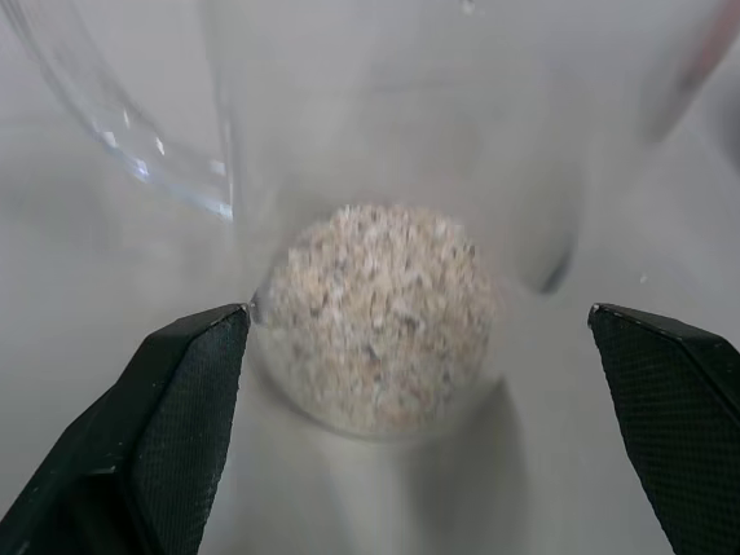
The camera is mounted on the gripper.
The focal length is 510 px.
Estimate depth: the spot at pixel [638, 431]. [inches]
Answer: 3.3in
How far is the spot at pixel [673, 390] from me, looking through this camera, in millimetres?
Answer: 74mm
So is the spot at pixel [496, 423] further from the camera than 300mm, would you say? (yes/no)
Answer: No
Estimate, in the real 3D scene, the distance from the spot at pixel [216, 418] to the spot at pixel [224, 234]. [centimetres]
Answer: 6.8cm
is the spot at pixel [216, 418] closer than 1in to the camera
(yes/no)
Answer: No
